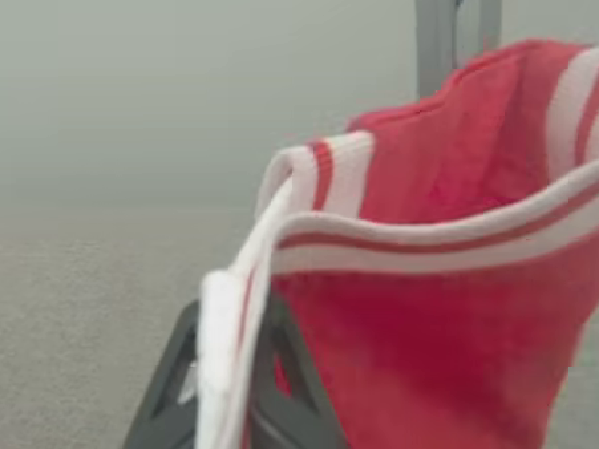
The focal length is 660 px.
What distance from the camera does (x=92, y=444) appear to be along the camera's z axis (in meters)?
0.26

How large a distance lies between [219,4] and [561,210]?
588 mm

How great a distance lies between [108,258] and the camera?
1.285 ft

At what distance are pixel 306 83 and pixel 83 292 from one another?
1.238ft

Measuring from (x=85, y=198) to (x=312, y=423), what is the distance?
76.5 centimetres

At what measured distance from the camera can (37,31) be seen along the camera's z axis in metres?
0.69

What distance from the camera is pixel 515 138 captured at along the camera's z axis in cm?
13.0

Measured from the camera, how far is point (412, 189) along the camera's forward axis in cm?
12.4

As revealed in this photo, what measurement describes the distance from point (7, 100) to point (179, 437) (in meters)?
0.77

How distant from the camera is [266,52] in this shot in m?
0.66

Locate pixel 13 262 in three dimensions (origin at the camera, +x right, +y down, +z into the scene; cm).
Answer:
(-18.5, 2.4, 40.3)

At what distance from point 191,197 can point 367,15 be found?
0.28m

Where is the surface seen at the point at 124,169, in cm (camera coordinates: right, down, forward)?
(-20.9, -6.5, 76.0)

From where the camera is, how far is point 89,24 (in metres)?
0.68

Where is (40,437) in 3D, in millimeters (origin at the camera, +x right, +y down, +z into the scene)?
(-111, 91, 265)

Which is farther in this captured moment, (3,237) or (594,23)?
(594,23)

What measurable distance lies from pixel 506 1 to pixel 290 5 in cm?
19.1

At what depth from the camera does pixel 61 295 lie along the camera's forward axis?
1.179 ft

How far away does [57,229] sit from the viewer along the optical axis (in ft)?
1.45
